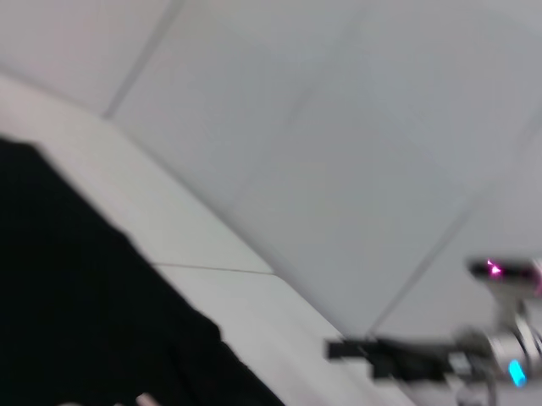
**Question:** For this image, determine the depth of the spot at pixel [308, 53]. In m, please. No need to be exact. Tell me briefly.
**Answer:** Somewhere near 1.05 meters.

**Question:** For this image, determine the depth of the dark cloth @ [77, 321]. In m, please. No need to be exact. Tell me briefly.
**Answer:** Somewhere near 0.44 meters.

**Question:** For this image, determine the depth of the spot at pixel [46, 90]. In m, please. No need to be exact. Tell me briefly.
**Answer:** Somewhere near 1.08 meters.

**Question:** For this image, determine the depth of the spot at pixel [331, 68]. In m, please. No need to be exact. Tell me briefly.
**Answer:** Somewhere near 1.03 meters.

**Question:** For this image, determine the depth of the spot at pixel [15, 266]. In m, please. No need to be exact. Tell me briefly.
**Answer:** Somewhere near 0.45 meters.

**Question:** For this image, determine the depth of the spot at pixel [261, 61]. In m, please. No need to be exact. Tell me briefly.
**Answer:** Somewhere near 1.09 meters.

